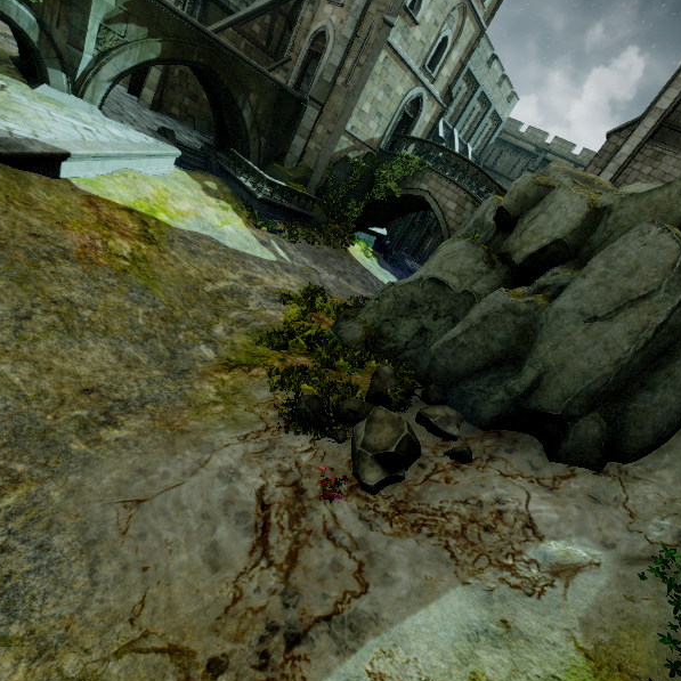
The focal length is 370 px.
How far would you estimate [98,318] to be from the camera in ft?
24.4

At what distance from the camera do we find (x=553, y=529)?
15.5ft

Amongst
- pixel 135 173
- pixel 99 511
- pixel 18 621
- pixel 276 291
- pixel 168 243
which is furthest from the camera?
pixel 135 173

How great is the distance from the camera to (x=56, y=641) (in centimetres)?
344

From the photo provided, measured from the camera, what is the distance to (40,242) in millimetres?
7829

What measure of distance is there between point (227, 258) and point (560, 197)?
1043 centimetres

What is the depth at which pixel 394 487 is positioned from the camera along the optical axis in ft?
17.8

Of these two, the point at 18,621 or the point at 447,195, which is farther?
the point at 447,195

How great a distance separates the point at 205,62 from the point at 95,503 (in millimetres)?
19054

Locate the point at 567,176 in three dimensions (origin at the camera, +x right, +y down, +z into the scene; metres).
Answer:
(6.52, -4.71, 10.35)

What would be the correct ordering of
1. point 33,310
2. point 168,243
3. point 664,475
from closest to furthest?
1. point 664,475
2. point 33,310
3. point 168,243

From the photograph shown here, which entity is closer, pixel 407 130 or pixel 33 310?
pixel 33 310

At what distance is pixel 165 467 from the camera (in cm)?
539

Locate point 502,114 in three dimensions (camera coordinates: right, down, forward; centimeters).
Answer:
(1484, -2067, 3311)

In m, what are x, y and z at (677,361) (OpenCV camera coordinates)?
(4.76, 0.29, 5.07)

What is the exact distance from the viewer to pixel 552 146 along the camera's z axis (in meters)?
35.5

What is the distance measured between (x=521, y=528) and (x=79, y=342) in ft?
25.6

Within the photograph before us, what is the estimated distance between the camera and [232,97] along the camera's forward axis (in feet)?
59.7

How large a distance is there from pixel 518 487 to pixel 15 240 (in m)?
10.3

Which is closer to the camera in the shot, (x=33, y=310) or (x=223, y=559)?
(x=223, y=559)

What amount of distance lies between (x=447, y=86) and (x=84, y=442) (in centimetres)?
2780

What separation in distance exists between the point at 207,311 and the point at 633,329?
9374 millimetres

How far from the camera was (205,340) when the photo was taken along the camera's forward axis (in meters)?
9.08
